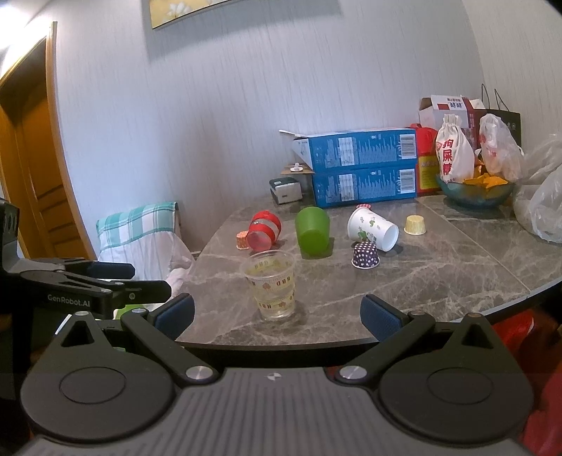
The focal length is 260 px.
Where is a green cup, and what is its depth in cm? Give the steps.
Pixel: (313, 232)
Endpoints: (296, 232), (329, 232)
Apparent size = 329 - 296 = 33 px
Actual size ≈ 6.2 cm
Depth = focal length · actual size / apparent size = 260 · 6.2 / 33 = 48.8 cm
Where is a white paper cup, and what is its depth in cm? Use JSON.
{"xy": [372, 228], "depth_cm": 43.7}
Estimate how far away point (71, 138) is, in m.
0.929
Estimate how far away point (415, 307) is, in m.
0.297
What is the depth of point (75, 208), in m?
1.073
